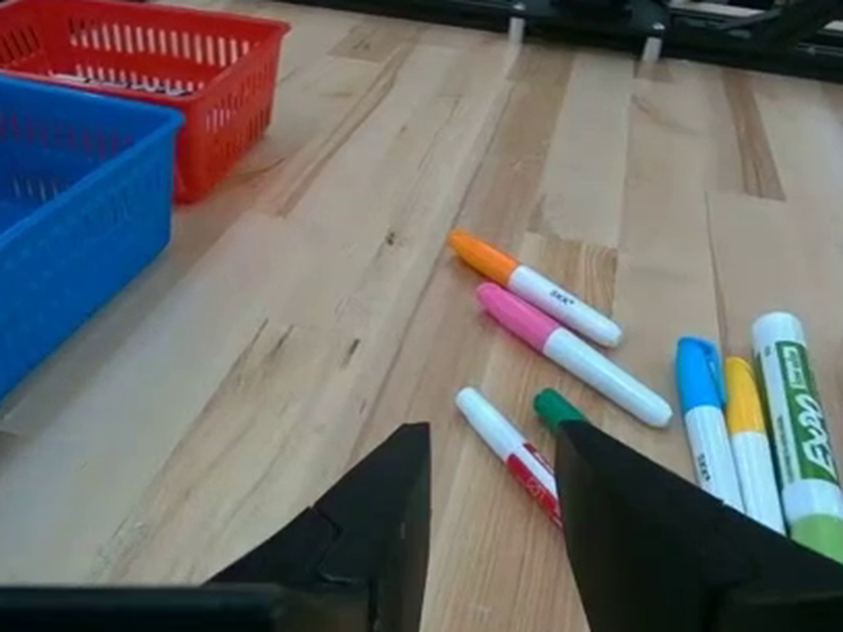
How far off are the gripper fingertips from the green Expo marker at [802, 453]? Approx. 13.9 cm
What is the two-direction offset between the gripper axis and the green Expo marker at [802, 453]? 10.1 cm right, then 4.7 cm down
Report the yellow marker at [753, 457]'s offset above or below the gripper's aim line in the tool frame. 5.1 cm down
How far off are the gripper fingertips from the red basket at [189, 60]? Approx. 34.9 cm
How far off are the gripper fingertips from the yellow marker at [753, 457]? Approx. 13.4 cm
